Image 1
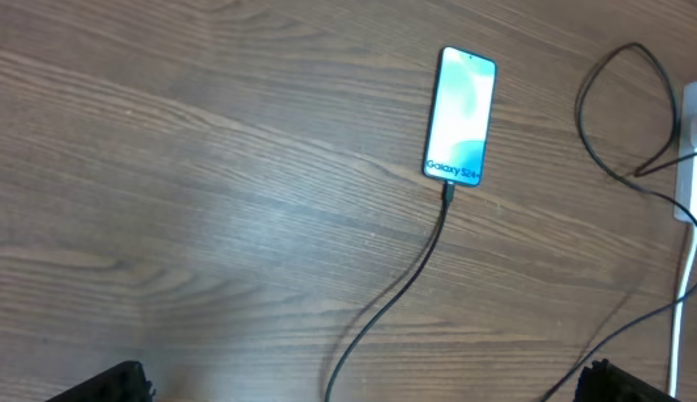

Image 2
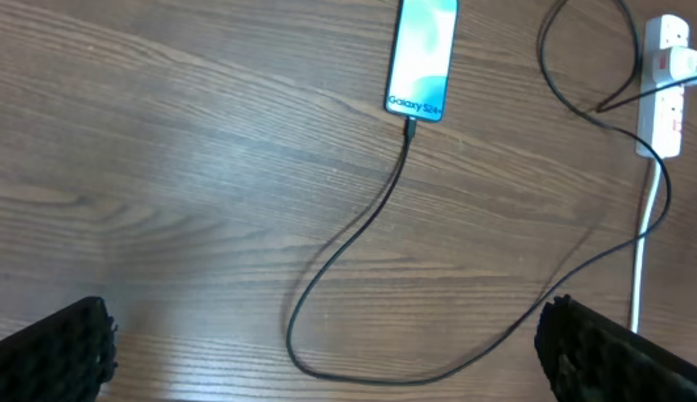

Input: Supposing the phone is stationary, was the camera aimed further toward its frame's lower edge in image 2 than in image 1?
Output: Yes
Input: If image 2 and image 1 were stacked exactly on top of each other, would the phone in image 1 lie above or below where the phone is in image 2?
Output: Below
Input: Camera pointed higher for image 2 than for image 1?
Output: No
